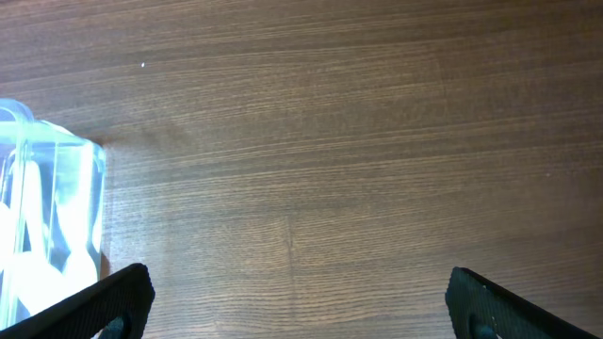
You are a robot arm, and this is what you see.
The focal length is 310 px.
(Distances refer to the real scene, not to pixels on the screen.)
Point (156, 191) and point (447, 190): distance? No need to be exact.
Approx. 0.28 metres
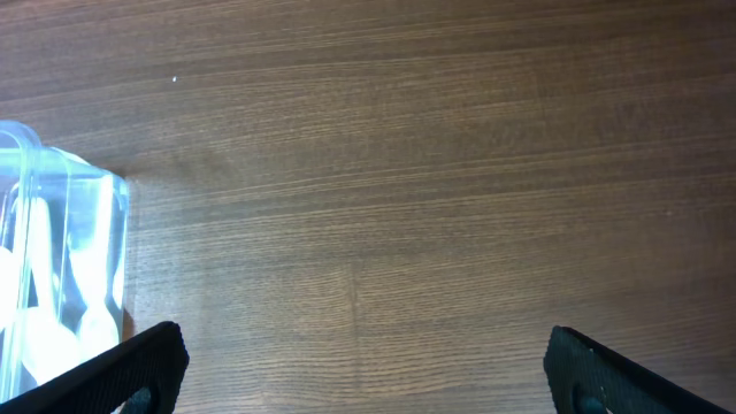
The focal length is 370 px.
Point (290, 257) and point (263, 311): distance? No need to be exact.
Approx. 0.05 metres
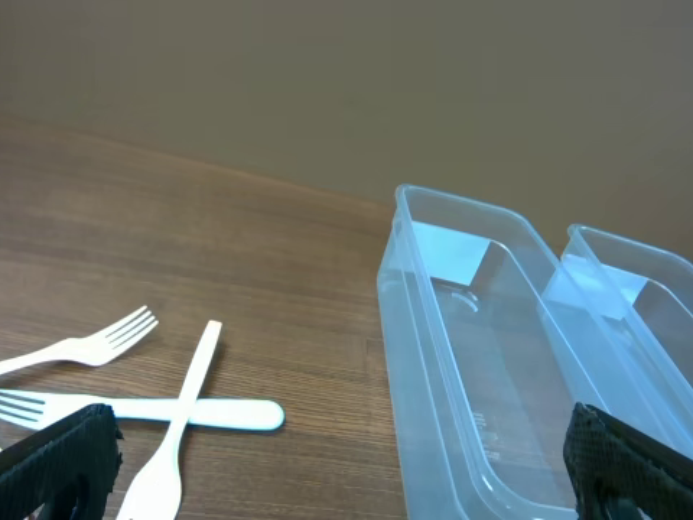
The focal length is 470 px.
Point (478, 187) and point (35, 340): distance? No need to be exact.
Approx. 0.52 metres
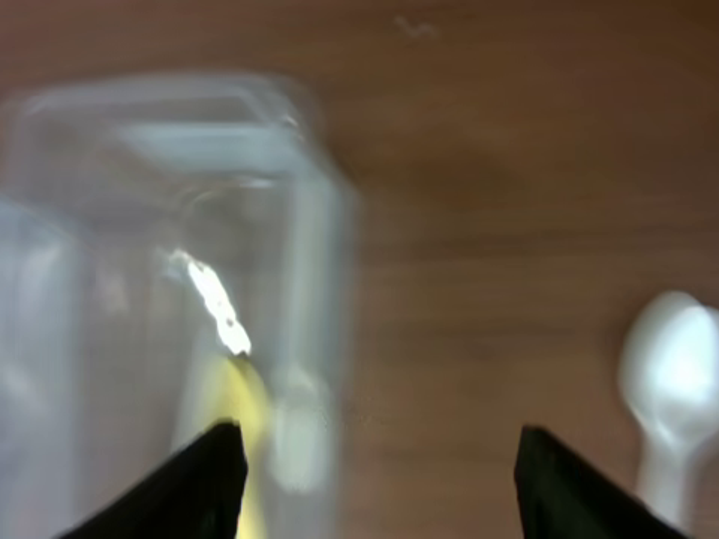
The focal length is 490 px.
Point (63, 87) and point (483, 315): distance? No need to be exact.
Approx. 0.31 metres
